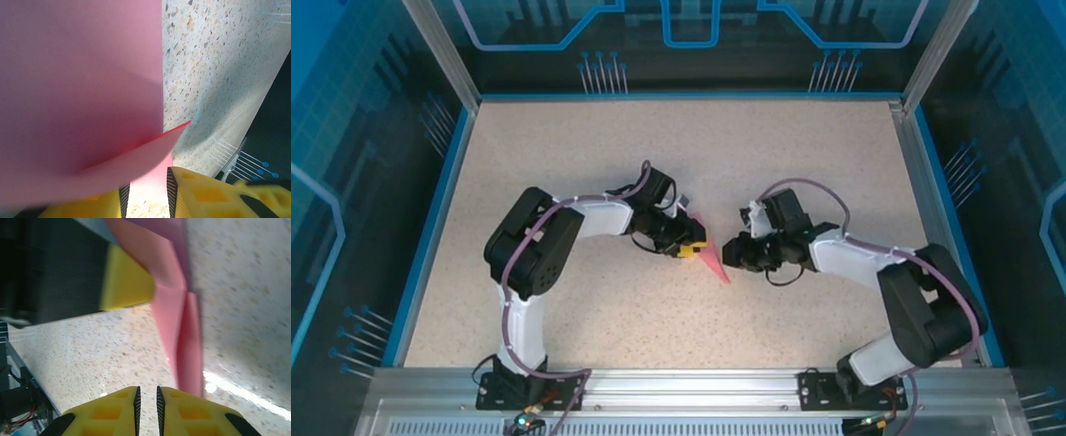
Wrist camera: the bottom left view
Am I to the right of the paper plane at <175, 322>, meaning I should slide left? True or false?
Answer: False
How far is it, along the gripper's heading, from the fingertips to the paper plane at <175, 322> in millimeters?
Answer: 51mm
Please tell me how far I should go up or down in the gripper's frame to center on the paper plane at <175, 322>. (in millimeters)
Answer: Up: 18mm
